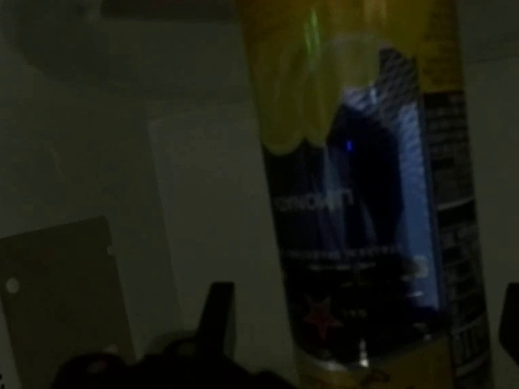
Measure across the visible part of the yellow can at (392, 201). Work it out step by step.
Real span ≈ 5.7 cm
Edge pixels: (272, 215), (473, 193)
Span in pixels = √((473 − 272)² + (215 − 193)²) = 202 px
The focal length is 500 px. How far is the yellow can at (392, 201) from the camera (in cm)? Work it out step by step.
Distance = focal length × real span ÷ span in pixels = 500 × 5.7 ÷ 202 = 14.1 cm
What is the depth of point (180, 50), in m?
0.249
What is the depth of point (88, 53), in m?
0.228
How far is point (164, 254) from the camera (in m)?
0.434
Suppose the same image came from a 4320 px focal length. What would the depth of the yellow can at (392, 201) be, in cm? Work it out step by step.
Distance = focal length × real span ÷ span in pixels = 4320 × 5.7 ÷ 202 = 121.9 cm
